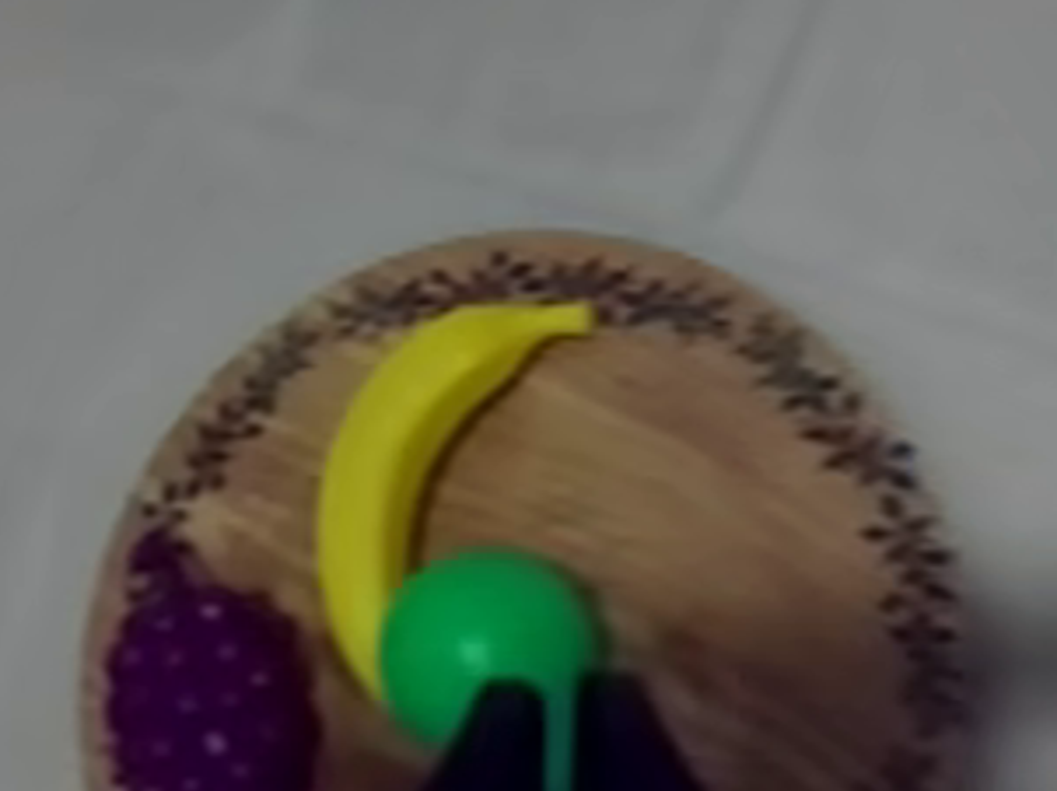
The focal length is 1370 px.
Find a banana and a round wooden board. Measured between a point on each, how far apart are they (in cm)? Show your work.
Banana: pixel (460, 355), depth: about 44.6 cm
Round wooden board: pixel (687, 460), depth: about 44.6 cm
Gap in the image plane: about 8.2 cm
Depth gap = 44.6 - 44.6 = 0.0 cm
Total distance = sqrt(gap in the image plane^2 + depth gap^2) = sqrt(8.2^2 + 0.0^2) = 8.2 cm
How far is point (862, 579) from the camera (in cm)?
41.4
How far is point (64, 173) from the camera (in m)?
0.56
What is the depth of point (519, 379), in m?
0.47
